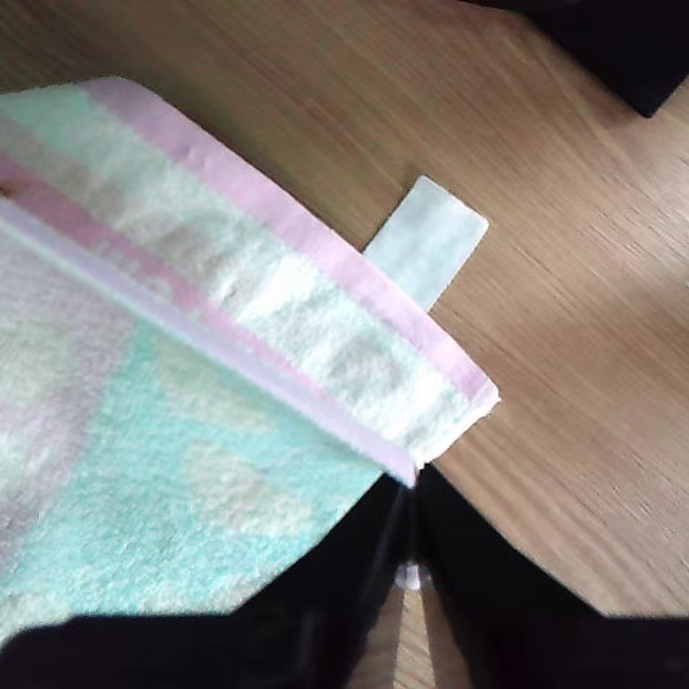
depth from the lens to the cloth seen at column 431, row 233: 22.0 centimetres
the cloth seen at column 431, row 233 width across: 2.9 centimetres
